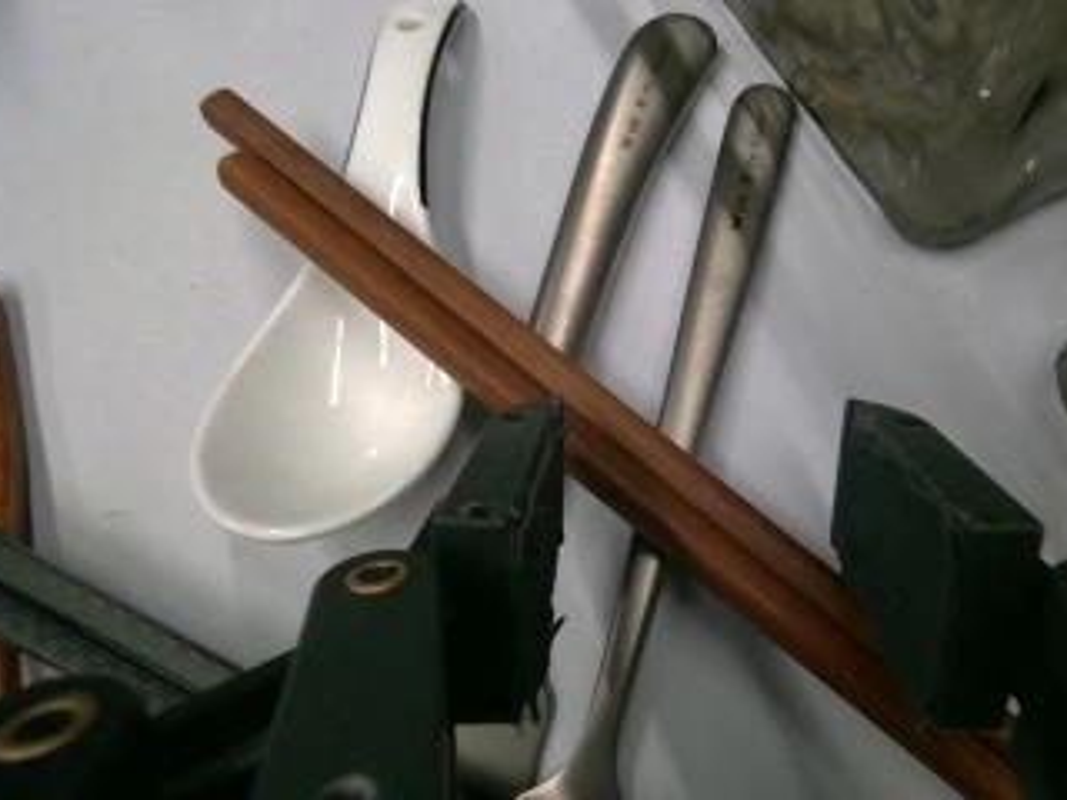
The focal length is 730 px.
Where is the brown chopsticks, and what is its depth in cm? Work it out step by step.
Position in the image: (475, 345)
Endpoints: (584, 482), (639, 415)
Size in pixels = sqrt((639 - 584)^2 + (482 - 415)^2) = 87 px
Real size ≈ 1.3 cm
Depth = focal length * real size / size in pixels = 730 * 1.3 / 87 = 10.9 cm
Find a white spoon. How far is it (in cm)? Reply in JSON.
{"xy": [315, 408], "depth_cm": 12.4}
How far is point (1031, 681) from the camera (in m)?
0.066
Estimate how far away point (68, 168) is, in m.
0.170
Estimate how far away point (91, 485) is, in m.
0.134
